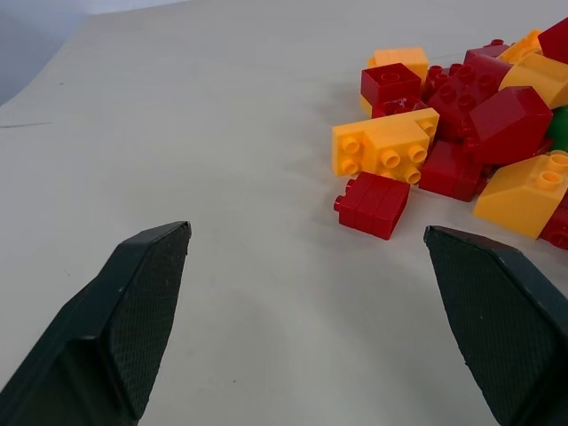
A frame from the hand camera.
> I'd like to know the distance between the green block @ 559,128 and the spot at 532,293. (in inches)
5.8 in.
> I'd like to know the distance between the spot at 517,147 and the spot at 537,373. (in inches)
5.3 in.
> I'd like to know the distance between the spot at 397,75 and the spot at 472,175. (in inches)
3.1 in.
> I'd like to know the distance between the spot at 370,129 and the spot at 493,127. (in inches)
2.2 in.
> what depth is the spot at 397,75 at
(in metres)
0.212 m.
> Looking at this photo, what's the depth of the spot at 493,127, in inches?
6.4 in.
